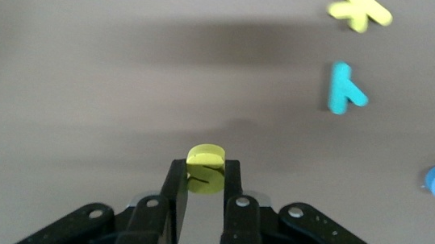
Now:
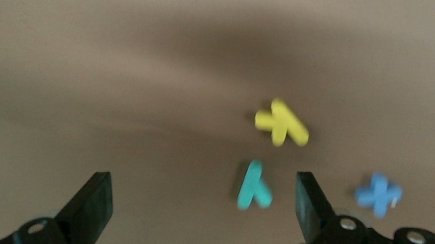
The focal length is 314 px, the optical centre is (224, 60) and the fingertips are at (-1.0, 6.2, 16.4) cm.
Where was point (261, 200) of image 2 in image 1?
[356, 98]
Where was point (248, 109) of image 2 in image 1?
[318, 2]
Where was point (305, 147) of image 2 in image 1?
[388, 30]
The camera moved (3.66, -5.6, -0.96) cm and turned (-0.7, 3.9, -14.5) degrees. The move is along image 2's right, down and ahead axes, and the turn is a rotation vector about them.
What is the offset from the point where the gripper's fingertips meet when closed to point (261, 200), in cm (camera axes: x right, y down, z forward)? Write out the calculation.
Match in image 1: (356, 98)
Lens distortion: small
With the camera's turn undone = (356, 98) rotated by (0.7, -3.9, 14.5) degrees = (319, 122)
Shift in y = 122 − 200 = -78 px
Pixels from centre = 122 − 60 = 62 px
Depth = (focal length × move down − pixels from centre × move ahead) ÷ shift = (314 × (-5.6) − 62 × (-0.96)) ÷ (-78) = (-1758.4 − (-59.52)) ÷ (-78) = -1698.88 ÷ (-78) = 21.8 cm
Right of the camera = (x − centre x) × depth ÷ focal length = (261 − 224) × 21.8 ÷ 314 = 2.6 cm
Down from the camera = (y − centre y) × depth ÷ focal length = (200 − 60) × 21.8 ÷ 314 = 9.7 cm
From the fingertips = (right, down, depth) − fingertips = (2.6, 9.7, 21.8) − (-1.0, 6.2, 16.4) = (3.6, 3.5, 5.4) cm
Between the fingers? no
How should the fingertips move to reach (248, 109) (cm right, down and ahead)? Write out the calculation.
Match in image 1: (318, 2)
Lens distortion: small
With the camera's turn undone = (318, 2) rotated by (0.7, -3.9, 14.5) degrees = (307, 22)
Shift in y = 22 − 109 = -87 px
Pixels from centre = 22 − 60 = -38 px
Depth = (focal length × move down − pixels from centre × move ahead) ÷ shift = (314 × (-5.6) − (-38) × (-0.96)) ÷ (-87) = (-1758.4 − 36.48) ÷ (-87) = -1794.88 ÷ (-87) = 20.6 cm
Right of the camera = (x − centre x) × depth ÷ focal length = (248 − 224) × 20.6 ÷ 314 = 1.6 cm
Down from the camera = (y − centre y) × depth ÷ focal length = (109 − 60) × 20.6 ÷ 314 = 3.2 cm
From the fingertips = (right, down, depth) − fingertips = (1.6, 3.2, 20.6) − (-1.0, 6.2, 16.4) = (2.6, -3.0, 4.2) cm
Between the fingers? no
